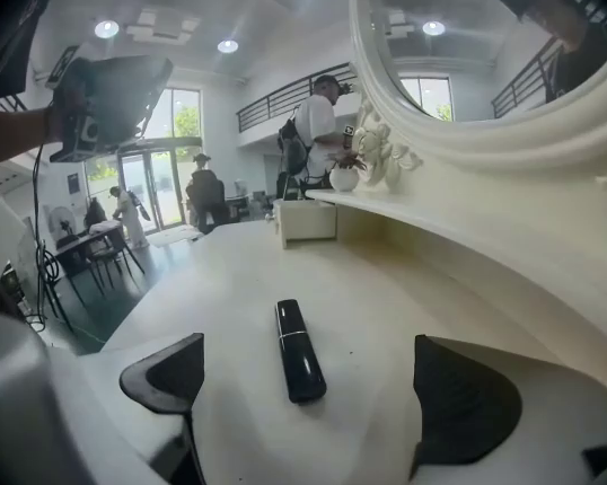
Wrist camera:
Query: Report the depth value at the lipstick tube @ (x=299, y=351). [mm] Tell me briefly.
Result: The lipstick tube @ (x=299, y=351) has a depth from the camera of 94 mm.
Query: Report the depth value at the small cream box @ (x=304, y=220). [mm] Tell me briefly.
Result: The small cream box @ (x=304, y=220) has a depth from the camera of 306 mm.
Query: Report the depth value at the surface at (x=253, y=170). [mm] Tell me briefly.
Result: The surface at (x=253, y=170) has a depth from the camera of 4924 mm.
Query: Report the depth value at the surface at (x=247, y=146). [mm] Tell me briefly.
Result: The surface at (x=247, y=146) has a depth from the camera of 4559 mm.
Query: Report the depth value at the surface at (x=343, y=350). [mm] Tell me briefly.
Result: The surface at (x=343, y=350) has a depth from the camera of 107 mm.
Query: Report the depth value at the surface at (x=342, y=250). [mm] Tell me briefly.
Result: The surface at (x=342, y=250) has a depth from the camera of 277 mm.
